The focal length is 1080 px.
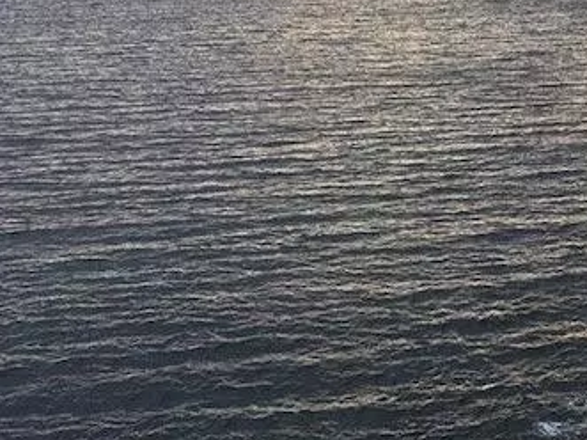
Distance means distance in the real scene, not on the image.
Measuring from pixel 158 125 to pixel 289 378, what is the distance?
37.7m

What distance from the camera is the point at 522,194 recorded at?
194ft

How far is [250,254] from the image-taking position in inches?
2029

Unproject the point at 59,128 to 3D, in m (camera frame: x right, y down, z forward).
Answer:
(-15.78, -6.28, 75.56)

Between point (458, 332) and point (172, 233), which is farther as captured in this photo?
point (172, 233)

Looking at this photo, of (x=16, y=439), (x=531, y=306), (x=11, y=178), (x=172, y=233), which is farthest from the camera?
(x=11, y=178)

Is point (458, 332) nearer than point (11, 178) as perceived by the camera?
Yes

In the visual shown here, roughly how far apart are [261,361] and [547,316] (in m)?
12.2

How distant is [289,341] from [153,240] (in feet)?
41.3

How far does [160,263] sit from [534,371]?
1868 cm

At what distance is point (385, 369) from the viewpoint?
137 feet

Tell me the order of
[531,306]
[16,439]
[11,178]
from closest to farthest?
1. [16,439]
2. [531,306]
3. [11,178]

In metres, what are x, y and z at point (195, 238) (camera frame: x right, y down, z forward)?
(-4.68, 0.87, 53.78)

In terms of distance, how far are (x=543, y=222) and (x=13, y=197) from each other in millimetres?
28482

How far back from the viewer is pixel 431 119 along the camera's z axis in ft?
250

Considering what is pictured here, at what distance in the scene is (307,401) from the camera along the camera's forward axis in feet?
130

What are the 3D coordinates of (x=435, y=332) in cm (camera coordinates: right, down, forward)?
(580, 458, 4412)

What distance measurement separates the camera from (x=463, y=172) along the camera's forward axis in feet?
207

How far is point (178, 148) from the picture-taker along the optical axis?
6974cm

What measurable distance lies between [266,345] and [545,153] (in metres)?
30.2

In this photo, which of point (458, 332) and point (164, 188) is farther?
point (164, 188)

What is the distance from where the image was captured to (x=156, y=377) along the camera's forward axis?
41.7m
